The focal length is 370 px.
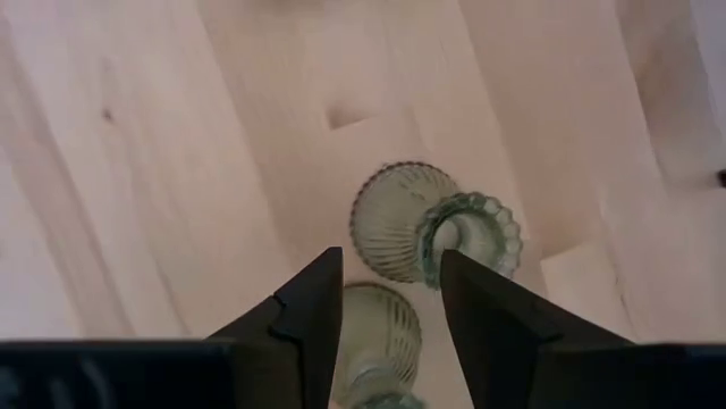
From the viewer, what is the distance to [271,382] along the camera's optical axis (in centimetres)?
4.7

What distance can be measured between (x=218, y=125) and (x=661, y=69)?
26.8cm

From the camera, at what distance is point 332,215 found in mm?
209

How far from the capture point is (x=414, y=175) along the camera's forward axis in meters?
0.209

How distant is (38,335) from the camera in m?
0.196

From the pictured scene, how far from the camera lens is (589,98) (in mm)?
222

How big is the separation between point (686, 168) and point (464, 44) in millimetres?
164

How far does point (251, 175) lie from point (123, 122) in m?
0.072

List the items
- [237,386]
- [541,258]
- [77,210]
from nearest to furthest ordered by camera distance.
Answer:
[237,386] < [77,210] < [541,258]

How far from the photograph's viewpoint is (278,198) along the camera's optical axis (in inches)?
8.07

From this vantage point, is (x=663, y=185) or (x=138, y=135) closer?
(x=138, y=135)

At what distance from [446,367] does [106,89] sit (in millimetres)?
246

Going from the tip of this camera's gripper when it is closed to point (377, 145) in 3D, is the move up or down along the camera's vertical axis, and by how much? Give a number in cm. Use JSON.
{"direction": "up", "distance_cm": 5.2}

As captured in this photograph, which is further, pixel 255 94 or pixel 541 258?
pixel 541 258

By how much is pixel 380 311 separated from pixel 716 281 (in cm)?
22.4

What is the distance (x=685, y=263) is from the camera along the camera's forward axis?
23.5cm

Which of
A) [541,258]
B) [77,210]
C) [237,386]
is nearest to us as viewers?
[237,386]

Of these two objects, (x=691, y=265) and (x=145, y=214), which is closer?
(x=145, y=214)

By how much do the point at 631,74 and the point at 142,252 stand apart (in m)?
0.305

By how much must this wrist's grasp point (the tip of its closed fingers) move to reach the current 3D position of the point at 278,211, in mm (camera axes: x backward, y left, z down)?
(-96, 56, -15)

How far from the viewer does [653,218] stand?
0.231 metres

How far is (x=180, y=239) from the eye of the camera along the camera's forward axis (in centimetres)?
20.1

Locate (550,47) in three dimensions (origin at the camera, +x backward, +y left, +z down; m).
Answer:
(-0.217, -0.113, -0.094)

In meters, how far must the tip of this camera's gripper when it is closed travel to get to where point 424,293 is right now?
0.116

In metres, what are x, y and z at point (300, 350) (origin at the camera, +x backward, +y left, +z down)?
(-0.060, 0.010, 0.024)

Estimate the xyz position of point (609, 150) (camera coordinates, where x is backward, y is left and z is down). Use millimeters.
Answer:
(-225, -153, -33)

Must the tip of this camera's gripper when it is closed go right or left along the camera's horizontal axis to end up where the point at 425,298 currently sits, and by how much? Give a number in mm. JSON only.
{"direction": "right", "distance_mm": 28}
